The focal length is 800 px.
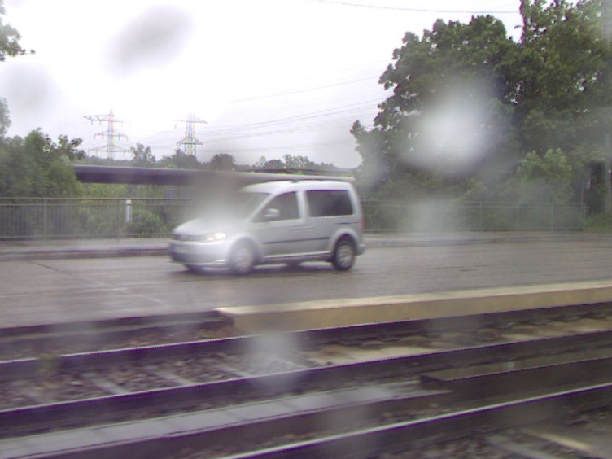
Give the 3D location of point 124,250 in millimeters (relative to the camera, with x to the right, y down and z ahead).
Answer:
(-4526, 513, 19567)

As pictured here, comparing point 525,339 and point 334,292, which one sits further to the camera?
point 334,292

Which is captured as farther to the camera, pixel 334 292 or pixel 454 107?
pixel 454 107

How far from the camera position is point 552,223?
130ft

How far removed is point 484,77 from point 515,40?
136 inches

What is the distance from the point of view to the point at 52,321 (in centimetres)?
808

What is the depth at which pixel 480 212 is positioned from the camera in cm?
4100

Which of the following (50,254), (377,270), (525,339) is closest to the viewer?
(525,339)

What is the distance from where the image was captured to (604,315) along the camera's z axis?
1206 centimetres

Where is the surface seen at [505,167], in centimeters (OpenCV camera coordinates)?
(933, -294, 4155)

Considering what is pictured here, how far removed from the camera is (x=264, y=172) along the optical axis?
1988 inches

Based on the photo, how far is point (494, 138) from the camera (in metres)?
42.4

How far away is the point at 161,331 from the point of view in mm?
8685

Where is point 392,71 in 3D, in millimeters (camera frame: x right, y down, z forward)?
(4738, -8723, 47378)

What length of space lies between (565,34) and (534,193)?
8.89m

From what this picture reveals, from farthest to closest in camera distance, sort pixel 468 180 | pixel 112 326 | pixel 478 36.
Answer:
1. pixel 478 36
2. pixel 468 180
3. pixel 112 326

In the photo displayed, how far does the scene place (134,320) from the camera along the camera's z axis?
8.64m

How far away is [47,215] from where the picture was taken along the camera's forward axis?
24367mm

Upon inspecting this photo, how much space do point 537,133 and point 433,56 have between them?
669cm

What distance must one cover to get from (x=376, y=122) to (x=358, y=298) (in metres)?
37.9

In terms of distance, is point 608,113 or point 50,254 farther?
point 608,113

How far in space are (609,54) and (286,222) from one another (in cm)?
3197

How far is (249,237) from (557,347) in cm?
722
